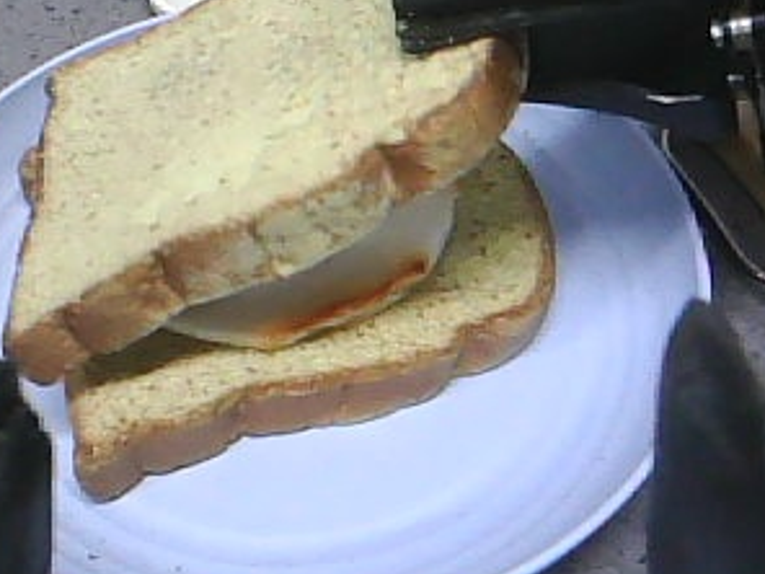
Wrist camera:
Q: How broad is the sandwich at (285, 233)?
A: 13.0 cm or so.
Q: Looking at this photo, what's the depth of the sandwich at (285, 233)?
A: Roughly 29.1 cm from the viewpoint.
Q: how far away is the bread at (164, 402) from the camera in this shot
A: About 31.6 cm from the camera.
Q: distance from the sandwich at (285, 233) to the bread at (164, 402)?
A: Best guess: 5.9 cm.
